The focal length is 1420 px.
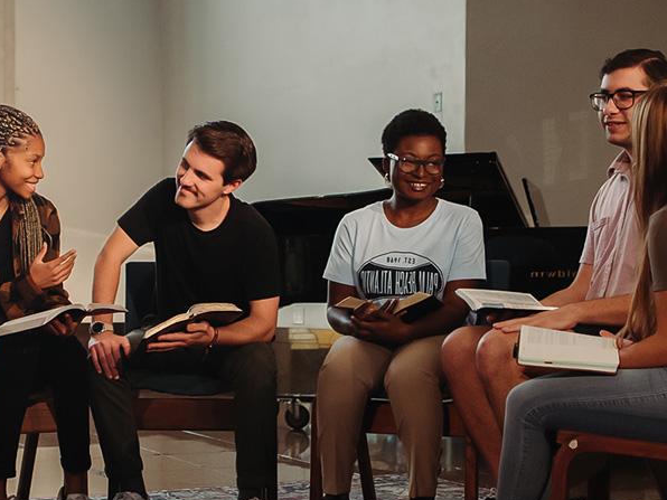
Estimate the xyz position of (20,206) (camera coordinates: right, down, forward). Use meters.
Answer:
(-0.81, -0.11, 3.63)

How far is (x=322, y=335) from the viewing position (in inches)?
299

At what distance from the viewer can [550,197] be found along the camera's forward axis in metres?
6.95

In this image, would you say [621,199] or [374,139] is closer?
[621,199]

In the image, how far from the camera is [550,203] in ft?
22.8

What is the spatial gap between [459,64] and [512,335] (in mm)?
3555

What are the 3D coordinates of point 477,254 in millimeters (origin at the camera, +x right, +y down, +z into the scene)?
(380, 11, 3788)

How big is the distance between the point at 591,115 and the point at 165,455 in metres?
2.90

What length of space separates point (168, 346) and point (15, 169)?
1.95 feet

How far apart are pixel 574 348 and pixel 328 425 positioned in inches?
39.7

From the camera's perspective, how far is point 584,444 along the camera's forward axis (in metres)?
2.81

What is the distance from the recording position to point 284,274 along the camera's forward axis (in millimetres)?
6004

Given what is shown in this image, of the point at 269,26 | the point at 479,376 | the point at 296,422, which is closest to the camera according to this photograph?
the point at 479,376

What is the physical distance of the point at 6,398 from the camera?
345 cm

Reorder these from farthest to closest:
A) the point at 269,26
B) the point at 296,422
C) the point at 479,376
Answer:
the point at 269,26
the point at 296,422
the point at 479,376

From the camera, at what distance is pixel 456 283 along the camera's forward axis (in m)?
3.77

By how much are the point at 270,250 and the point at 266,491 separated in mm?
636

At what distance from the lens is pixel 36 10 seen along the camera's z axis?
9.07 metres

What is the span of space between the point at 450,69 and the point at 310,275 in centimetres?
145

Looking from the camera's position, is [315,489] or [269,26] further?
[269,26]

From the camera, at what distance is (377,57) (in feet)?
23.9

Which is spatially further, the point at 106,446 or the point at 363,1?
the point at 363,1

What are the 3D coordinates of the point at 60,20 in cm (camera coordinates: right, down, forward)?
(-178, -150, 915)
